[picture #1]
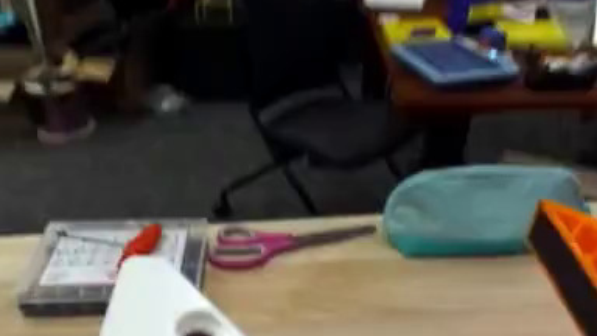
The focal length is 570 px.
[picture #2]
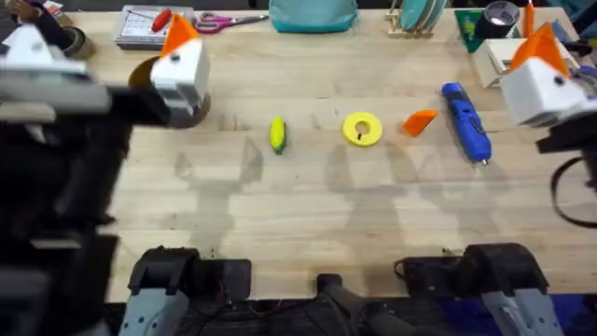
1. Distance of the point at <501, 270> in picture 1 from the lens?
It's roughly 67 cm from the lens.
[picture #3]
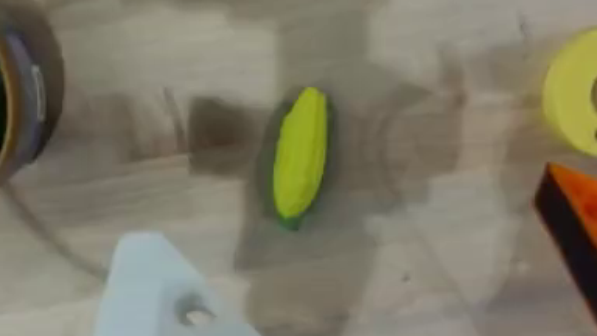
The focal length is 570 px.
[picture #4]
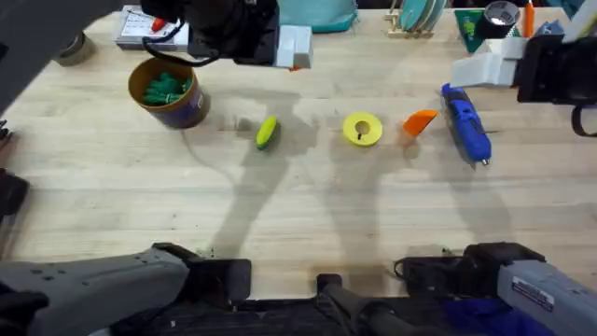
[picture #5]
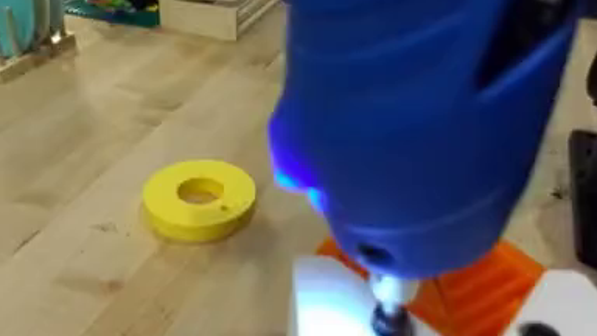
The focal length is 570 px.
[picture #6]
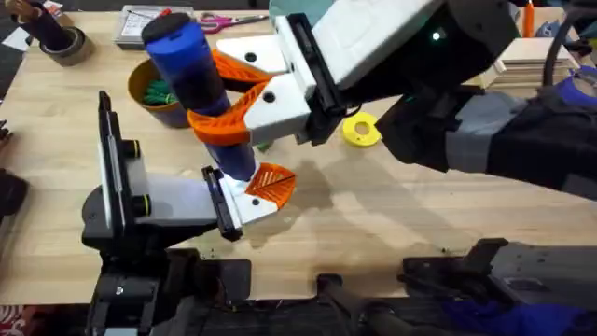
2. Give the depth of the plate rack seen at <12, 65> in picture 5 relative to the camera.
It's 63 cm away.
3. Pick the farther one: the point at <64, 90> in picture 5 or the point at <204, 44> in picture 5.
The point at <204, 44> in picture 5 is farther.
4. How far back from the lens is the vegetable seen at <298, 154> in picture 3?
The camera is 38 cm from the vegetable seen at <298, 154> in picture 3.
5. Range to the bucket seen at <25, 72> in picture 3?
31 cm from the camera.
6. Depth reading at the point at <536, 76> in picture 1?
139 cm or so.
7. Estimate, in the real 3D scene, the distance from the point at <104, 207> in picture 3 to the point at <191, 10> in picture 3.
My estimate is 15 cm.
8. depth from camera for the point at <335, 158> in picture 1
Somewhere near 182 cm.
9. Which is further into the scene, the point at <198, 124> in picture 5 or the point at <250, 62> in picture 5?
The point at <250, 62> in picture 5 sits farther back.
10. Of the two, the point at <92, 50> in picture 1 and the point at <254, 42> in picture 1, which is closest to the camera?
The point at <254, 42> in picture 1 is closer to the camera.
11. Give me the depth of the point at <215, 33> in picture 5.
The point at <215, 33> in picture 5 sits about 76 cm away.
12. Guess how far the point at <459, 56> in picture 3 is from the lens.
Estimated at 41 cm.
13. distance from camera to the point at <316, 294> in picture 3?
Close to 41 cm.
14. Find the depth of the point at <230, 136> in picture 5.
Approximately 55 cm.
